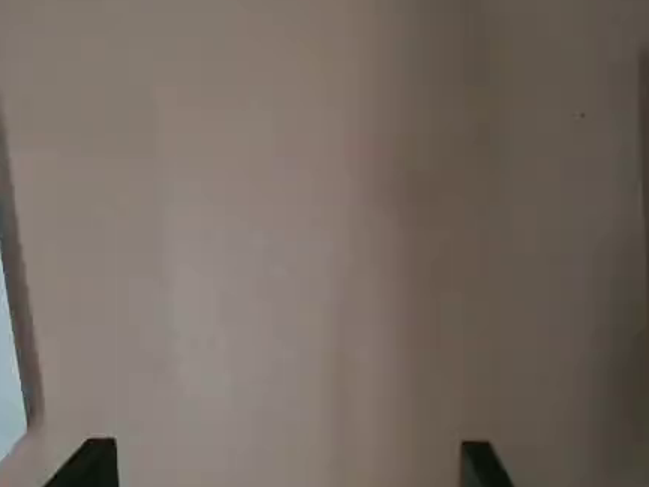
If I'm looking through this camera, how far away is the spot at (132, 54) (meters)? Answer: 0.569 meters
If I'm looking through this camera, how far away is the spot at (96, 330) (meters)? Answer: 0.595 meters
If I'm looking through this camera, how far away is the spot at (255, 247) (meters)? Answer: 0.589 meters
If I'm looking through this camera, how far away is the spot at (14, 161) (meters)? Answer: 0.577 meters
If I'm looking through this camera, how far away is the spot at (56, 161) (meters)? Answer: 0.578 meters
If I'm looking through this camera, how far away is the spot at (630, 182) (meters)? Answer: 0.587 meters
